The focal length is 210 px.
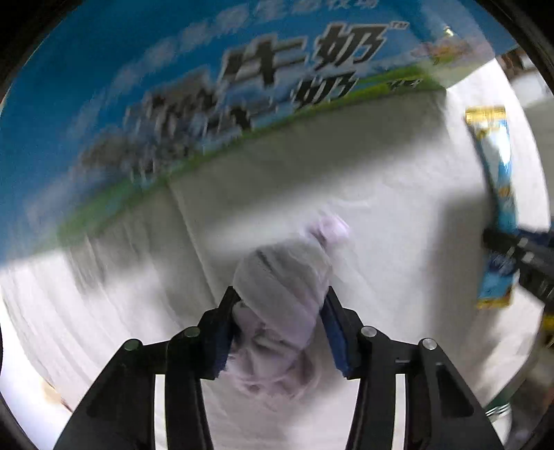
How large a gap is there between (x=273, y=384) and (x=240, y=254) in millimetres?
72

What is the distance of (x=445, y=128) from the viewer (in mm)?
89

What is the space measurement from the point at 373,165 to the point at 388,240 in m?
0.039

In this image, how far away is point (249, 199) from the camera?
0.100 metres

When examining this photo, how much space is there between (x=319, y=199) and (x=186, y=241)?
7.1 cm

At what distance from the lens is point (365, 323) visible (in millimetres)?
103

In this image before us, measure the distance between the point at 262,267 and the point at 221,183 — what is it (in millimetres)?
46

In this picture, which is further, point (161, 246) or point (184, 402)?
point (161, 246)

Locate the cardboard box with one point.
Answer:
(172, 86)

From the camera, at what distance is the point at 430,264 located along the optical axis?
0.098 metres

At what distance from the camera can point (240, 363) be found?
87 millimetres

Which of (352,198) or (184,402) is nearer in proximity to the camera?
(184,402)

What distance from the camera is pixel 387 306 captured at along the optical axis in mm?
101

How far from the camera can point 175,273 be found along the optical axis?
0.349ft

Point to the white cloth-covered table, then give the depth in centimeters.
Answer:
[398, 207], 9.7 centimeters

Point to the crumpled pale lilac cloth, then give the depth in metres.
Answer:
(280, 277), 0.089 metres

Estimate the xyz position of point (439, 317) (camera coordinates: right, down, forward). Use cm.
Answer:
(10.5, 5.5, 10.0)

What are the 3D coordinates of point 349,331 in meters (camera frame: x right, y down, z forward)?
(0.028, 0.039, 0.074)

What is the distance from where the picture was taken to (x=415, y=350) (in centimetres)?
6.0
